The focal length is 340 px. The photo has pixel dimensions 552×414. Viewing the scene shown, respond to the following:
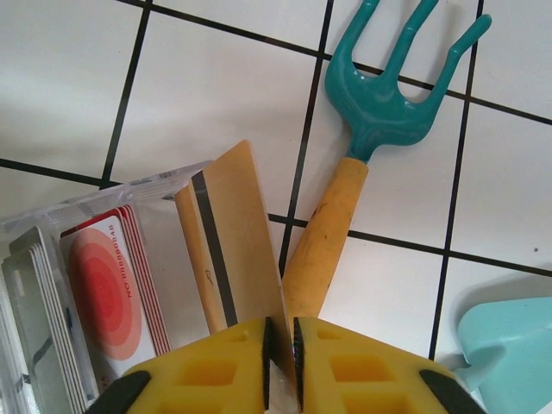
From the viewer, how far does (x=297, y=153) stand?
0.638 feet

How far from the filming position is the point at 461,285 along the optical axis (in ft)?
0.684

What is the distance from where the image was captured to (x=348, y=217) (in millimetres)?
178

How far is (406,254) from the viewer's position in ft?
0.666

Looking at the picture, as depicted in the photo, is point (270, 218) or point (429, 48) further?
point (429, 48)

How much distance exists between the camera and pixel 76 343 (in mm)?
125

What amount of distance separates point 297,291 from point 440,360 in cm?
10.7

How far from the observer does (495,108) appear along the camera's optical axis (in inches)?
8.69

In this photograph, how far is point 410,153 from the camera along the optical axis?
0.207 m

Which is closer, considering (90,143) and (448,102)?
(90,143)

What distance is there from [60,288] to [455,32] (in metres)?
0.259

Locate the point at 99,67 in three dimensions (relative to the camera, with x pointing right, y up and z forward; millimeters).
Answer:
(-93, 75, 178)

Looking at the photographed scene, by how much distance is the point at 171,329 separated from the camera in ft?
0.580

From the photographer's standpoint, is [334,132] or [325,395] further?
[334,132]

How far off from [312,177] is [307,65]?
2.58 inches

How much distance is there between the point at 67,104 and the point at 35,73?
0.85 inches

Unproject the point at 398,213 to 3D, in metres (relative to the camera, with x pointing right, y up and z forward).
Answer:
(0.073, -0.002, 0.203)
